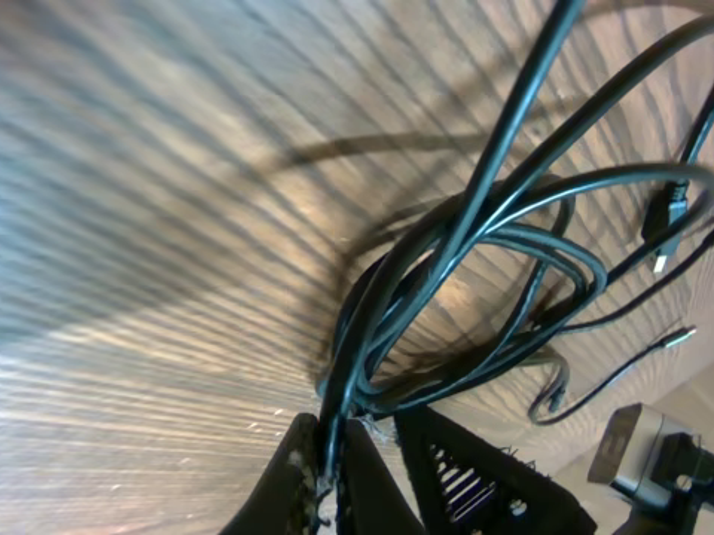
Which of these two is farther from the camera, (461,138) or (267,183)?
(461,138)

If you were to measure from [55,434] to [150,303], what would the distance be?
0.05m

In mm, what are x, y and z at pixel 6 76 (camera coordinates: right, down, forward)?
(-51, -28, 68)

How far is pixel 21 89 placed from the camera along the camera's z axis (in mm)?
70

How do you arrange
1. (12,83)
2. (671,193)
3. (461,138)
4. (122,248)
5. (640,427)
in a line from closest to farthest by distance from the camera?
(12,83) < (122,248) < (461,138) < (671,193) < (640,427)

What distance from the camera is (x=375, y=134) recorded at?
0.366 ft

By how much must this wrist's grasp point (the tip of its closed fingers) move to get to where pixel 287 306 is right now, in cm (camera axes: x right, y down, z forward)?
(-1.5, -2.2, 4.6)

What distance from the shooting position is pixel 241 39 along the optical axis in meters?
0.08

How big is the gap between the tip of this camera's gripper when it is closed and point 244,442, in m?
0.11

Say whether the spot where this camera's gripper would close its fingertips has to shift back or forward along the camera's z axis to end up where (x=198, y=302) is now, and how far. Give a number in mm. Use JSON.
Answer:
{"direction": "forward", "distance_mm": 26}

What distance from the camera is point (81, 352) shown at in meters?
0.11

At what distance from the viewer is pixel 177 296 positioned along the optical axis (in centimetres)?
11.6

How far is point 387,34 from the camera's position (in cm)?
9.5

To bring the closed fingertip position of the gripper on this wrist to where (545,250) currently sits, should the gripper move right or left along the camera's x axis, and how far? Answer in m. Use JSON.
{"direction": "right", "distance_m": 0.068}

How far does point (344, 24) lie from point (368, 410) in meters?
0.16

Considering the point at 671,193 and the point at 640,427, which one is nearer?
the point at 671,193

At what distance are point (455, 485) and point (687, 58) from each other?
7.03 inches

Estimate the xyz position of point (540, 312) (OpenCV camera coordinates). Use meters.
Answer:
(0.089, 0.022, 0.239)

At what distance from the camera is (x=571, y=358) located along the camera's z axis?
0.35 meters

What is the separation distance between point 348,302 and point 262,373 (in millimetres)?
40

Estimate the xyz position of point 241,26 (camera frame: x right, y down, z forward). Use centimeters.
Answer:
(-1.9, -4.1, 8.0)

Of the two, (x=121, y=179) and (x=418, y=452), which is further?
(x=418, y=452)

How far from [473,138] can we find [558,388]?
0.32m

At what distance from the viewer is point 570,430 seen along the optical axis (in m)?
0.58

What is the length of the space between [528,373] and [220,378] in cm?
23.7

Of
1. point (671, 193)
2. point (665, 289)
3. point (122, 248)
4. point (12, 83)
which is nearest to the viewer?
point (12, 83)

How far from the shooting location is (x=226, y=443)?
0.18 m
